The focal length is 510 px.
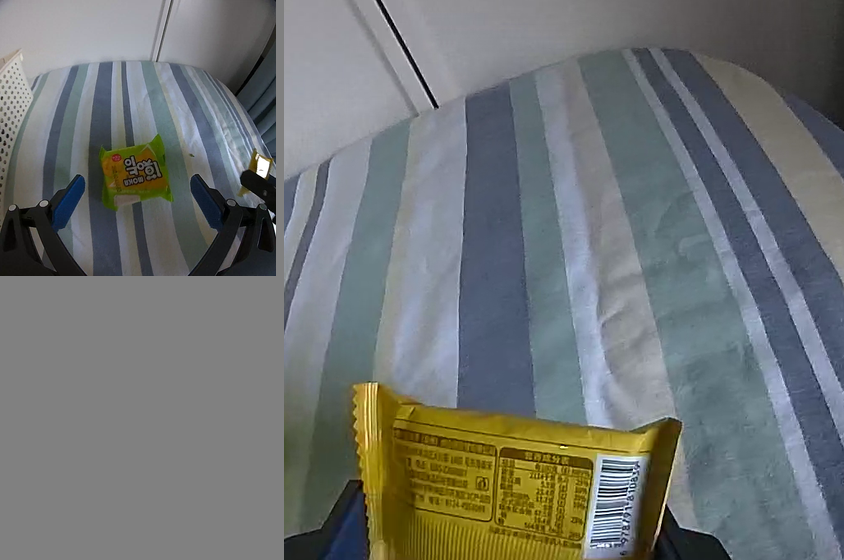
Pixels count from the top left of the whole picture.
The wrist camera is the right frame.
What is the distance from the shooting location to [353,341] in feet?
0.732

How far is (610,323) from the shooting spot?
0.630ft

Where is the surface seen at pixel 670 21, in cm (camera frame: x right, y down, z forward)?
(8.1, -19.0, 33.2)

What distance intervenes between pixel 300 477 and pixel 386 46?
0.913 ft

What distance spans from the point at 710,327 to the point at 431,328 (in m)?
0.116

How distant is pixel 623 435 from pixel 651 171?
6.85 inches

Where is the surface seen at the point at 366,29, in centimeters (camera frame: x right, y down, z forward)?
(-12.5, -17.6, 29.6)

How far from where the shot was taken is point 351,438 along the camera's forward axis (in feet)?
0.617

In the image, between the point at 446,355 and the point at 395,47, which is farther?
the point at 395,47

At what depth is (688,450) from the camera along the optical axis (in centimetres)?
15.3

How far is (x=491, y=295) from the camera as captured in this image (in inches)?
8.56

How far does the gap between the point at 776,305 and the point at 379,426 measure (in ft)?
0.476

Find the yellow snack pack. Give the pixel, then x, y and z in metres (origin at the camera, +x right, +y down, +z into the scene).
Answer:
(519, 522), at (-0.008, 0.048, 0.093)

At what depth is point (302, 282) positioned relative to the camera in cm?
26.6

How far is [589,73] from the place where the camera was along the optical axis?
32.1 cm

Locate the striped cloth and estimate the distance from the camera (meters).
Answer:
(747,351), 0.170 meters

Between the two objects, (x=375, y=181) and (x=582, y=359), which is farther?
(x=375, y=181)

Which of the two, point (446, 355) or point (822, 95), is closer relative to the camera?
point (446, 355)

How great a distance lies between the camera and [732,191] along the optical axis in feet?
0.724
